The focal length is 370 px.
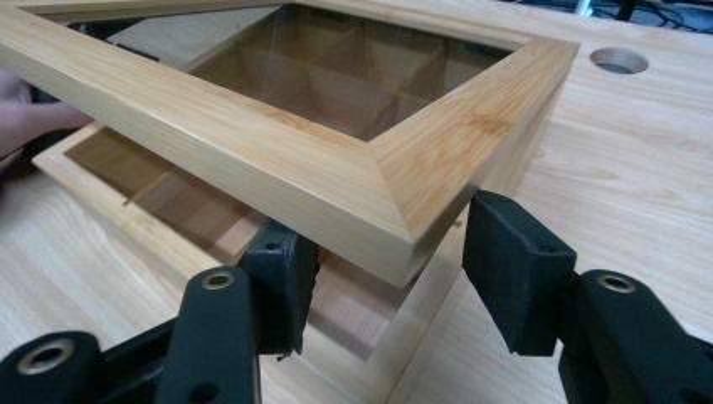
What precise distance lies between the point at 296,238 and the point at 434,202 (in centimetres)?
3.1

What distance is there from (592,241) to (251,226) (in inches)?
8.66

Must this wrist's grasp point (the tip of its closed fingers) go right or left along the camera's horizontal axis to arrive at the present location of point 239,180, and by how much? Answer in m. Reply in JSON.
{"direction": "left", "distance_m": 0.037}

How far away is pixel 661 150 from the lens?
27.1cm

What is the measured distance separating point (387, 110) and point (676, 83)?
0.292 m

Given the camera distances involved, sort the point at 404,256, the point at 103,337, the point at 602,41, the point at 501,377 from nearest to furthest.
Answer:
the point at 404,256, the point at 501,377, the point at 103,337, the point at 602,41

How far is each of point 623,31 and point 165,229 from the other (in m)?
0.471

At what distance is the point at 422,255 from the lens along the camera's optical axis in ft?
0.250

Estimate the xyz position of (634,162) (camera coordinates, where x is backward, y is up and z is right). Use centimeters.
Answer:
(-26.5, 2.9, 20.4)

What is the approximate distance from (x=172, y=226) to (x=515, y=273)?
0.617 ft

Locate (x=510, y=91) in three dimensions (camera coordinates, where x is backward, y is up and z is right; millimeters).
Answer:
(-158, 48, 67)

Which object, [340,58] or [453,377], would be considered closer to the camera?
[453,377]

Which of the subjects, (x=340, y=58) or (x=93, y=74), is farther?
(x=340, y=58)

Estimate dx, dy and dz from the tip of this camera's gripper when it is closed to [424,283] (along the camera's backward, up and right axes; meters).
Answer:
(-0.011, -0.021, 0.014)

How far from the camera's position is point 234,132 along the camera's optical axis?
9.4 cm

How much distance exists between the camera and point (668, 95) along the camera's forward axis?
311 millimetres

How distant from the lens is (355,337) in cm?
19.6

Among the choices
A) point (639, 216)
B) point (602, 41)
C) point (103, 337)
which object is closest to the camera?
point (103, 337)

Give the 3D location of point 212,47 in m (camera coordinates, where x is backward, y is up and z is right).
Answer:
(-0.259, 0.109, -0.102)

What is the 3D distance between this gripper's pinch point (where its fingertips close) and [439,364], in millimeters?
113

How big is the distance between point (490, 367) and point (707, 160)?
230mm

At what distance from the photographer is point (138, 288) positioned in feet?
0.754

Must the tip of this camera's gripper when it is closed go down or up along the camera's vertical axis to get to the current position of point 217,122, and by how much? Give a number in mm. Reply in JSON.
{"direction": "up", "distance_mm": 28}

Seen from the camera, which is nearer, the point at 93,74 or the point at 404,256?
the point at 404,256

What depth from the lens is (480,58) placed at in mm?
247

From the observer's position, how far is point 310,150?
89 mm

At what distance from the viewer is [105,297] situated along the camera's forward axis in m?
0.228
